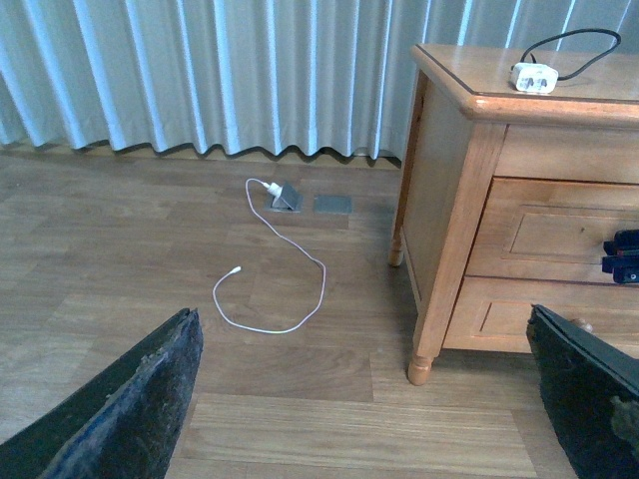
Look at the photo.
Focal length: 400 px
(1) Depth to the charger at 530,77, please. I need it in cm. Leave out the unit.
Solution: 41.4
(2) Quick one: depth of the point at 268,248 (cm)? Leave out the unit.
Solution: 107.5
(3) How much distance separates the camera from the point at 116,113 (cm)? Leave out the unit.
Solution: 148.7
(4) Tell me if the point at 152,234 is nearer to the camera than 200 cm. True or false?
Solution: True
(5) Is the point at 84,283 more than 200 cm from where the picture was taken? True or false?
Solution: False
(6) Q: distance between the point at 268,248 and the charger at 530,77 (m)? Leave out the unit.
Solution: 0.775
